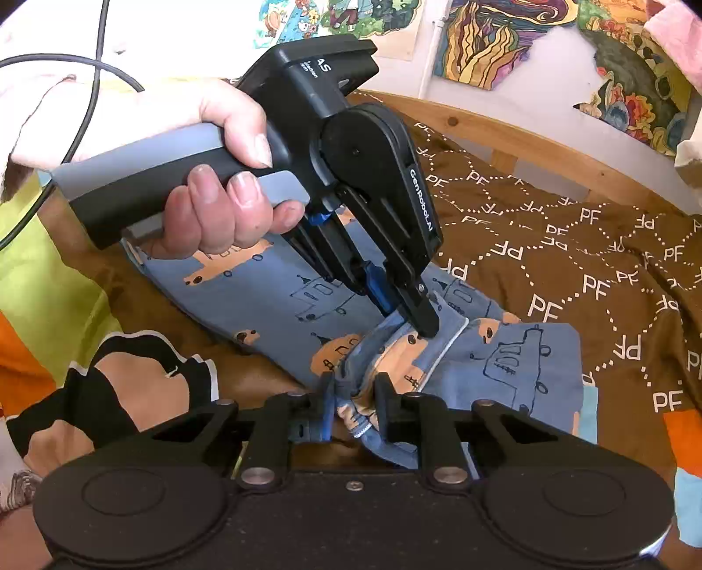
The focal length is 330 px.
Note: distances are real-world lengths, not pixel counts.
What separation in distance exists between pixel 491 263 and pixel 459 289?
2.15 inches

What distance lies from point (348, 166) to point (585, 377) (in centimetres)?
23.5

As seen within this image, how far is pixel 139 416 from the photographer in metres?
0.122

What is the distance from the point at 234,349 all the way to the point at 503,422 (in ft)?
0.544

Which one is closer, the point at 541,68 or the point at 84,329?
the point at 84,329

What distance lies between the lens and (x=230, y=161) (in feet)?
0.452

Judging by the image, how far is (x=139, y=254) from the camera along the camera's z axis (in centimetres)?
23.5

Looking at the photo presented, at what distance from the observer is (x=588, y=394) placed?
19.6cm

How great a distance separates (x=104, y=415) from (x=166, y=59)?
142.5cm

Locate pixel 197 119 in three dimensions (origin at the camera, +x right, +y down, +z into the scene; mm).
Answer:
(-79, -91, 131)

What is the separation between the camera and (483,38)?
0.440 m

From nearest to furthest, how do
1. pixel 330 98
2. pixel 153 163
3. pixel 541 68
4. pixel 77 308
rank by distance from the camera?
pixel 153 163 → pixel 330 98 → pixel 77 308 → pixel 541 68

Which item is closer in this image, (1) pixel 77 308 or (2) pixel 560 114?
(1) pixel 77 308

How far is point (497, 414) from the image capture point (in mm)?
80

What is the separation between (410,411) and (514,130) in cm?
54.8

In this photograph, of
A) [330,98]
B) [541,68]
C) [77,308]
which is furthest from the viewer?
[541,68]

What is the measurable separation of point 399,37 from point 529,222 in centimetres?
48.1

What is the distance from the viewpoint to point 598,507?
0.038m

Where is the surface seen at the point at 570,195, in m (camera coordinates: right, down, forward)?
(0.363, -0.181, 0.447)

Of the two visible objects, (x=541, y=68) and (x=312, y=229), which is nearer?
(x=312, y=229)

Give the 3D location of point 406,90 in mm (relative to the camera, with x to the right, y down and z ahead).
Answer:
(104, -437, 566)

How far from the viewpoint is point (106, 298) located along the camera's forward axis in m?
0.179

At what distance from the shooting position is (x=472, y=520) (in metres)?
0.044
